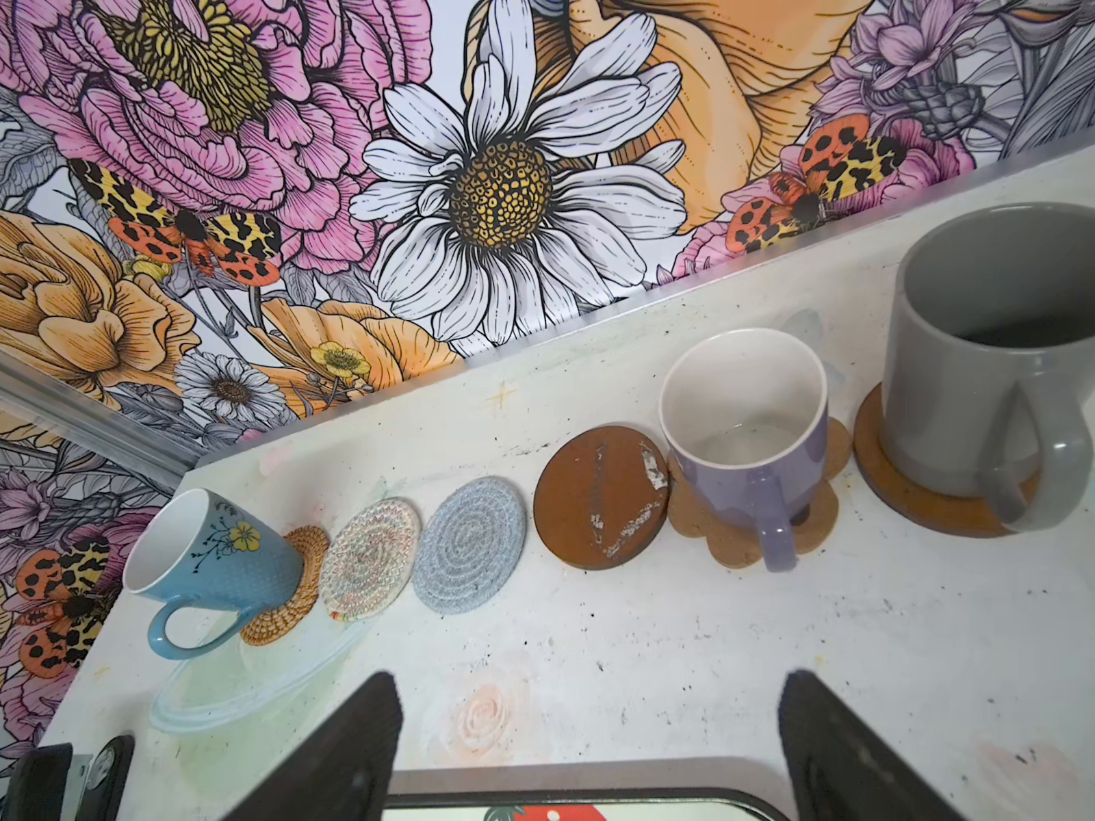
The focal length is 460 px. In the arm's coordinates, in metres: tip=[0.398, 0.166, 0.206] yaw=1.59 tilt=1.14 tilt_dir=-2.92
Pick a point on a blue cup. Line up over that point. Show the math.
Blue cup: at (214, 560)
Going straight down, the gripper lands at: (734, 754)
Gap right in the image ≈ -0.363 m
Gap up in the image ≈ 0.125 m
Image right, in the arm's axes = (cos(yaw), sin(yaw)) = (cos(1.59), sin(1.59)) = (-0.019, 1.000)
Image up, in the arm's axes = (-sin(yaw), cos(yaw)) = (-1.000, -0.019)
Move = gap right * image right + gap up * image up = -0.363 * (-0.019, 1.000) + 0.125 * (-1.000, -0.019) = (-0.118, -0.365) m
Goal = tip + move = (0.398, 0.166) + (-0.118, -0.365) = (0.280, -0.199) m
Length of the move = sqrt((-0.118)^2 + (-0.365)^2) = 0.384 m
Lined up already (within 0.02 m)? 0.384 >= 0.02, so no
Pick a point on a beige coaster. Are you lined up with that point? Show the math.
Beige coaster: at (371, 558)
Going straight down, the gripper lands at: (734, 754)
Gap right in the image ≈ -0.291 m
Gap up in the image ≈ 0.146 m
Image right, in the arm's axes = (cos(yaw), sin(yaw)) = (cos(1.59), sin(1.59)) = (-0.019, 1.000)
Image up, in the arm's axes = (-sin(yaw), cos(yaw)) = (-1.000, -0.019)
Move = gap right * image right + gap up * image up = -0.291 * (-0.019, 1.000) + 0.146 * (-1.000, -0.019) = (-0.140, -0.294) m
Goal = tip + move = (0.398, 0.166) + (-0.140, -0.294) = (0.258, -0.128) m
Length of the move = sqrt((-0.140)^2 + (-0.294)^2) = 0.326 m
Lined up (within 0.02 m)? 0.326 >= 0.02, so no
